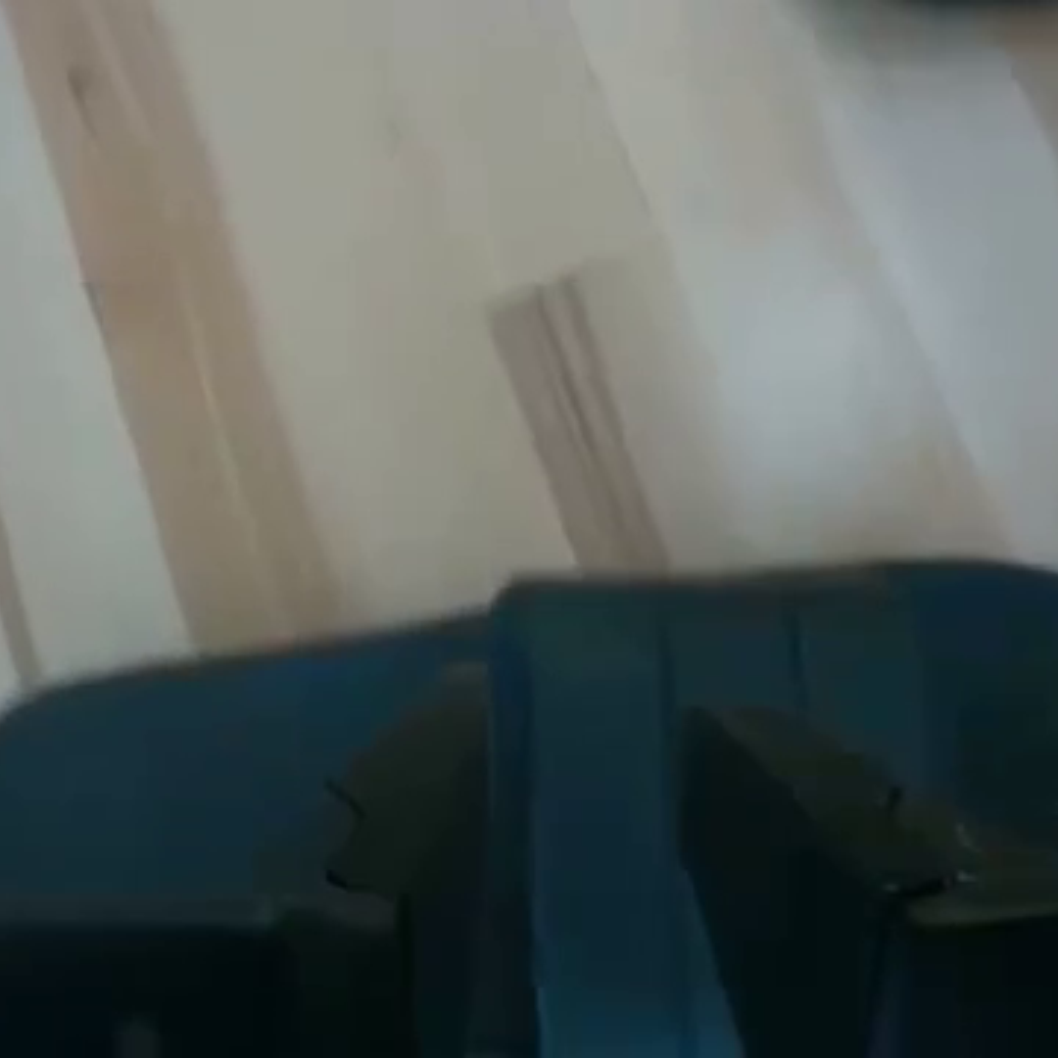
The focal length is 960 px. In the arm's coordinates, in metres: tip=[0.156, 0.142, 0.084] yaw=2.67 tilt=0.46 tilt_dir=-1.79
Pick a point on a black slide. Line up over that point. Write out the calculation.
Black slide: pixel (574, 706)
Spot straight below the gripper: (592, 674)
Gap right in the image ≈ -0.003 m
Gap up in the image ≈ -0.005 m
Image right, in the arm's axes = (cos(yaw), sin(yaw)) = (cos(2.67), sin(2.67)) = (-0.891, 0.454)
Image up, in the arm's axes = (-sin(yaw), cos(yaw)) = (-0.454, -0.891)
Move = gap right · image right + gap up · image up = -0.003 · (-0.891, 0.454) + (-0.005) · (-0.454, -0.891) = (0.005, 0.003) m
New position = tip + move = (0.156, 0.142) + (0.005, 0.003) = (0.161, 0.145) m
Length of the move = √(0.005² + 0.003²) = 0.006 m
Lined up before the move (within 0.02 m)? 0.006 < 0.02, so yes
